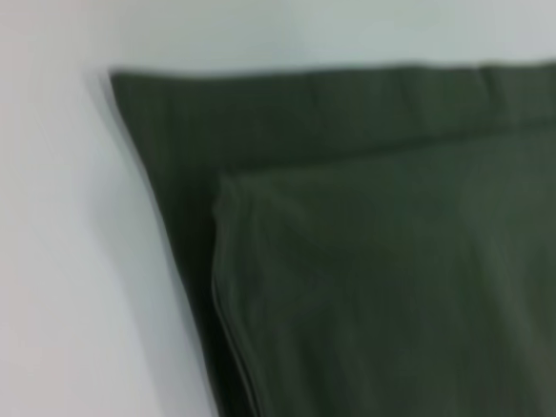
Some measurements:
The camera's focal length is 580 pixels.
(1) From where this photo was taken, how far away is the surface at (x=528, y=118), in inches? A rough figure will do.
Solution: roughly 16 inches
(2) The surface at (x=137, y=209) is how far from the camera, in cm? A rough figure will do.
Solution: roughly 25 centimeters
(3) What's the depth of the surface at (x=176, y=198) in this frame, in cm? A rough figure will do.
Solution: roughly 26 centimeters
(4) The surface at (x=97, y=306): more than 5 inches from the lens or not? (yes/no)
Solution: yes
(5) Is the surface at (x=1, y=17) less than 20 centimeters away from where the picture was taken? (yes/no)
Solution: no
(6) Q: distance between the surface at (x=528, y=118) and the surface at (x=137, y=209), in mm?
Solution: roughly 295 millimeters
